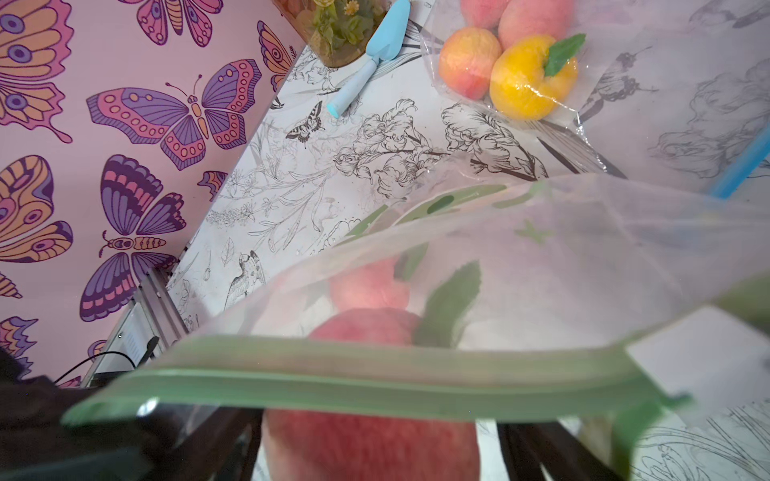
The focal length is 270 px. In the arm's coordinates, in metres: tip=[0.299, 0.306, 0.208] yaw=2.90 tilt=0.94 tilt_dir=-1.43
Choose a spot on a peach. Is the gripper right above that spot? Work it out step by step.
Peach: at (471, 51)
Where the gripper would land: (475, 368)
Offset right in the picture: about 0.044 m
Offset up in the picture: about 0.286 m
Picture right, in the arm's axes = (cos(yaw), sin(yaw)) = (cos(2.90), sin(2.90)) = (-0.971, 0.239)
Picture up, in the arm's axes = (-sin(yaw), cos(yaw)) = (-0.239, -0.971)
Move = offset right * picture right + offset up * picture up = 0.044 * (-0.971, 0.239) + 0.286 * (-0.239, -0.971) = (-0.111, -0.267) m
Goal = tip + move = (0.299, 0.306) + (-0.111, -0.267) = (0.188, 0.039) m
Distance to move = sqrt((-0.111)^2 + (-0.267)^2) = 0.289 m
Lined up (within 0.02 m)? 0.289 >= 0.02, so no
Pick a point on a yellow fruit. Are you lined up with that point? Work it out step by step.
Yellow fruit: at (527, 94)
Where the gripper would land: (475, 368)
Offset right in the picture: about 0.085 m
Offset up in the picture: about 0.223 m
Picture right, in the arm's axes = (cos(yaw), sin(yaw)) = (cos(2.90), sin(2.90)) = (-0.971, 0.239)
Picture up, in the arm's axes = (-sin(yaw), cos(yaw)) = (-0.239, -0.971)
Move = offset right * picture right + offset up * picture up = 0.085 * (-0.971, 0.239) + 0.223 * (-0.239, -0.971) = (-0.136, -0.196) m
Goal = tip + move = (0.299, 0.306) + (-0.136, -0.196) = (0.163, 0.110) m
Distance to move = sqrt((-0.136)^2 + (-0.196)^2) = 0.239 m
Lined up (within 0.02 m)? 0.239 >= 0.02, so no
